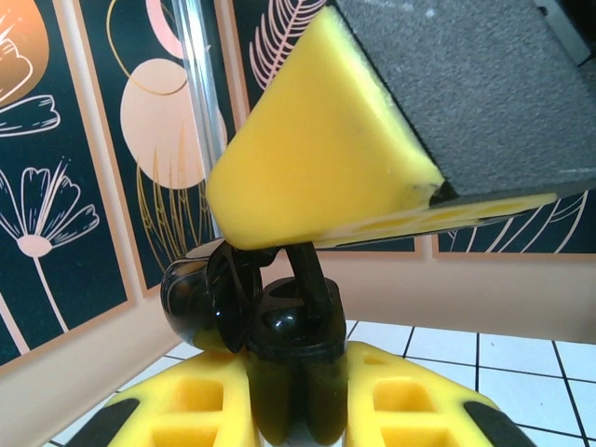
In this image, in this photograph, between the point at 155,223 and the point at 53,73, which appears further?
the point at 155,223

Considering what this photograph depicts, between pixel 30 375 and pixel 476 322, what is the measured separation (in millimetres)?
702

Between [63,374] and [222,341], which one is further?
[63,374]

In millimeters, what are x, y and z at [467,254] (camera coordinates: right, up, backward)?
(300, -51, -640)

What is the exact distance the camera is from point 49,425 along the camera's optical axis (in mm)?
507

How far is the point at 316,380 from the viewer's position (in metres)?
0.066

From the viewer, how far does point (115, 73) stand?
0.616 metres

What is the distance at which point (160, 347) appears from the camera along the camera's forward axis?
0.673 meters

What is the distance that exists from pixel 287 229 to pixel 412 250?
0.658 m

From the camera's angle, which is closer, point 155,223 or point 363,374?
point 363,374

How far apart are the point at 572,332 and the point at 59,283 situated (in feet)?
2.623

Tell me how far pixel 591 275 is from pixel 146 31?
86.3 cm

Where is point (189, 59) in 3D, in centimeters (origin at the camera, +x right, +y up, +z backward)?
(-22.1, 34.5, -75.8)

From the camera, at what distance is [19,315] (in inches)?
18.93

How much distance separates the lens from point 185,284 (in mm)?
72

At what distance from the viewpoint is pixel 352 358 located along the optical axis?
7.8 cm

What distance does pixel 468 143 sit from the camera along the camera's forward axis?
0.169 ft
